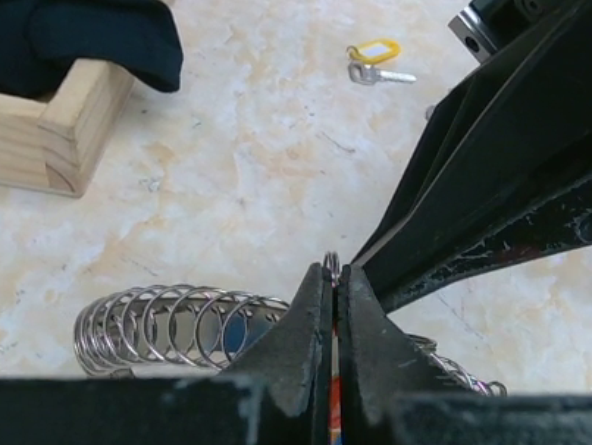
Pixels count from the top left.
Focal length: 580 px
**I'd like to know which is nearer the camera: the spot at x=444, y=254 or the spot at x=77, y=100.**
spot at x=444, y=254

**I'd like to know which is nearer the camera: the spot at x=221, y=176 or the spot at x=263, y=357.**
spot at x=263, y=357

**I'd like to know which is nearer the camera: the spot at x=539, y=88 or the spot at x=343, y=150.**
spot at x=539, y=88

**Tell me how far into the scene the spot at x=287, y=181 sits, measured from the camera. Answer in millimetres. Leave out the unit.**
346

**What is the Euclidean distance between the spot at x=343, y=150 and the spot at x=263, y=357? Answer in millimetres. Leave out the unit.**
293

